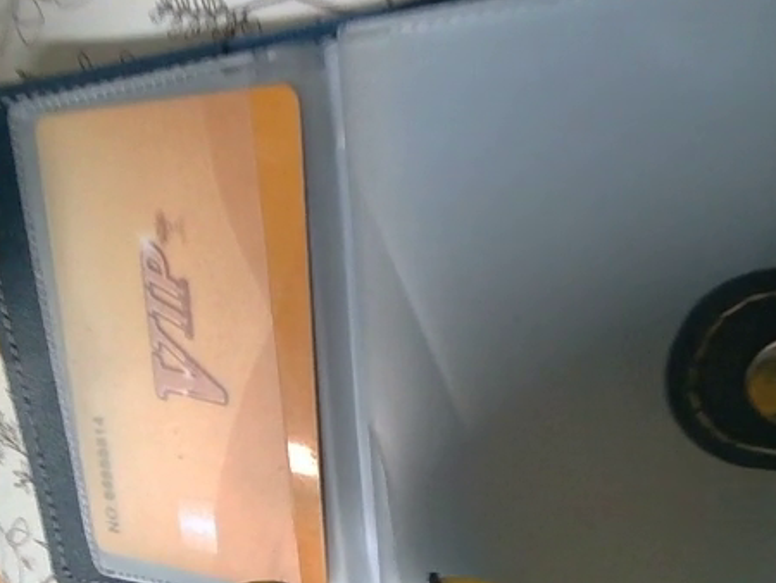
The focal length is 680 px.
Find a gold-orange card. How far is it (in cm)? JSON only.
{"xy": [176, 194], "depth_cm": 11.1}
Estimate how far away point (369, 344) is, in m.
0.103
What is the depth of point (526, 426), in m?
0.093
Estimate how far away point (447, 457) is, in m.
0.099
